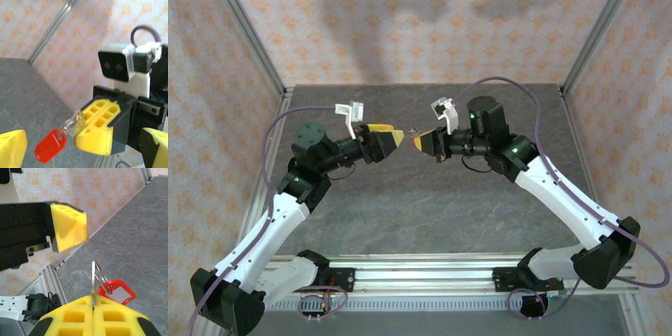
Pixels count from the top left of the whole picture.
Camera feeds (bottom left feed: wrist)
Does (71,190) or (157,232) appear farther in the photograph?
(71,190)

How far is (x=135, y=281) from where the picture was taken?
427 mm

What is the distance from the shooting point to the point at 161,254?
423 millimetres

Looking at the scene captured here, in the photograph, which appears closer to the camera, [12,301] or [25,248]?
[25,248]

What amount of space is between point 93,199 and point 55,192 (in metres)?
0.191

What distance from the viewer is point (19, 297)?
440 mm

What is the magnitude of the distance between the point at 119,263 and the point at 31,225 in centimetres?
39.3

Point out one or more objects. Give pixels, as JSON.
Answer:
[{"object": "key", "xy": [93, 280]}]

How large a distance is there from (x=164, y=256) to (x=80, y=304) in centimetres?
42.5

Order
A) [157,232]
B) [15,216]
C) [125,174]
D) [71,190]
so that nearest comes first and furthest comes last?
[15,216] → [157,232] → [71,190] → [125,174]

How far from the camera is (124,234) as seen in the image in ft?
1.874

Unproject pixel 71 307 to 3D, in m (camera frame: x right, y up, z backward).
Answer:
(-0.007, -0.030, -0.075)

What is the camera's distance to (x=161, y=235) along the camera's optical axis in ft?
1.516

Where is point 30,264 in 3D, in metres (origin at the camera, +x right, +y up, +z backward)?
(-0.280, -0.065, -0.738)

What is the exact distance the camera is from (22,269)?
28.83 inches

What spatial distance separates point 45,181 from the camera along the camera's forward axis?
571 mm

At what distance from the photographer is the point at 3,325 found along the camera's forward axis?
2.315ft

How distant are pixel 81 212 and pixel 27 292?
71.8cm
